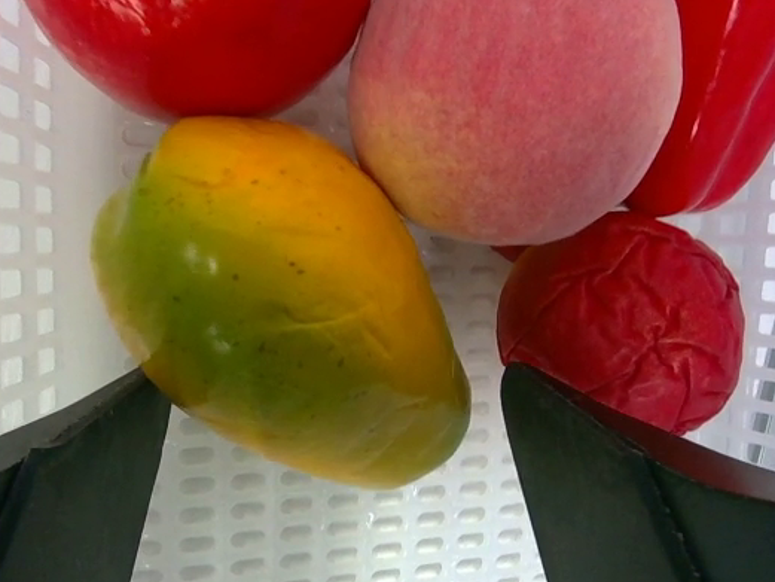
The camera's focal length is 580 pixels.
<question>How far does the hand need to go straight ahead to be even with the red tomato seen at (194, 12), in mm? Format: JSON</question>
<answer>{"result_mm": 27}</answer>
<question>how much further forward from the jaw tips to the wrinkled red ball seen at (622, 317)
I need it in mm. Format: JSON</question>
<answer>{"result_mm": 7}</answer>
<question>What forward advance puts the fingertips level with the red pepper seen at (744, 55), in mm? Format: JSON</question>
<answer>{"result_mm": 52}</answer>
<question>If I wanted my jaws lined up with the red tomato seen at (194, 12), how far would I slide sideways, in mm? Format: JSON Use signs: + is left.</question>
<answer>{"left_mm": 25}</answer>
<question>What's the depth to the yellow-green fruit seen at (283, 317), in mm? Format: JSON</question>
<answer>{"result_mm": 101}</answer>
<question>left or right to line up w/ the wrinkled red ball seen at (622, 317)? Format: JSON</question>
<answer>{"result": "right"}</answer>
